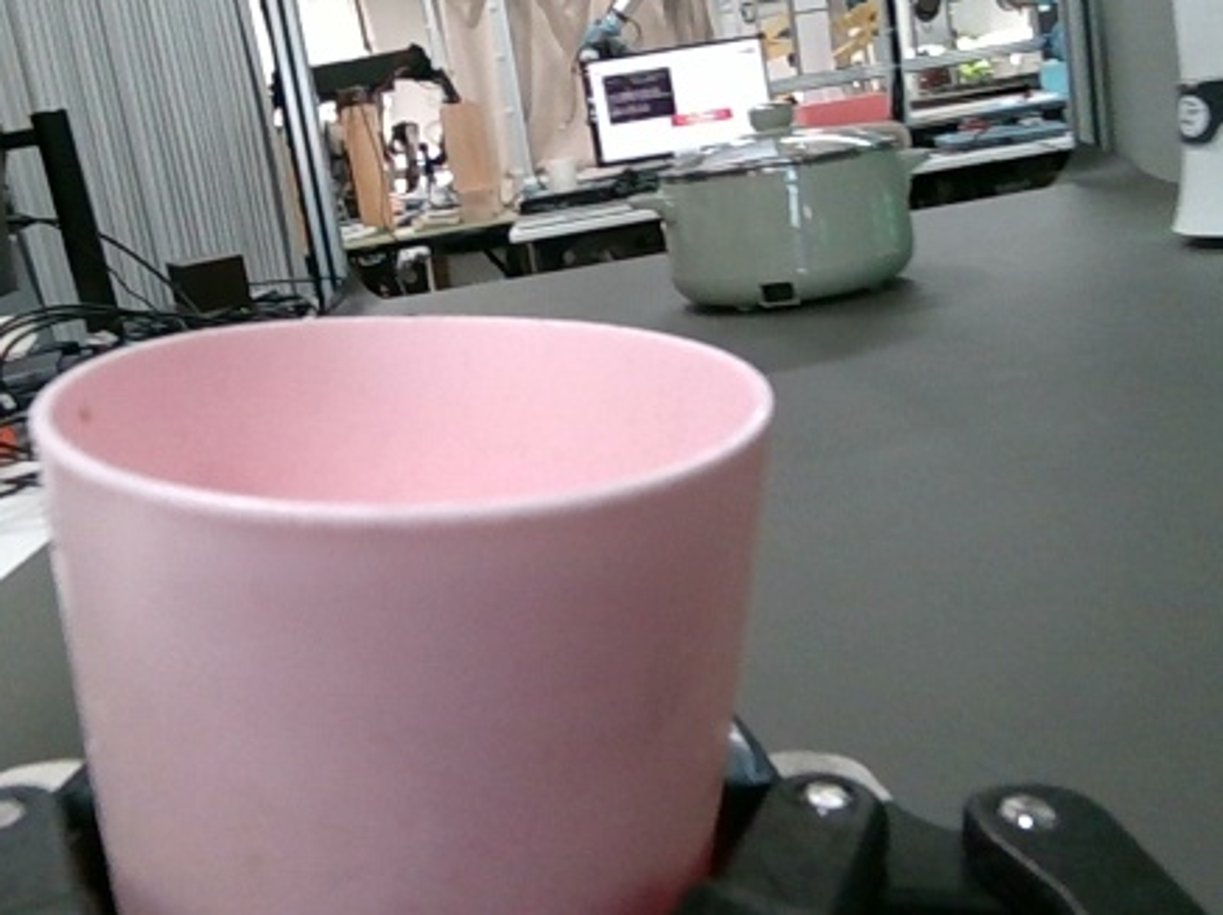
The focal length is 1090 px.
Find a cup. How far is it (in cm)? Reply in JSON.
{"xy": [407, 622], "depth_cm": 7.8}
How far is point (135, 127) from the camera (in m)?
2.773
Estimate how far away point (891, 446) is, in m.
0.596
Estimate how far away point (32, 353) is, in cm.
122.1
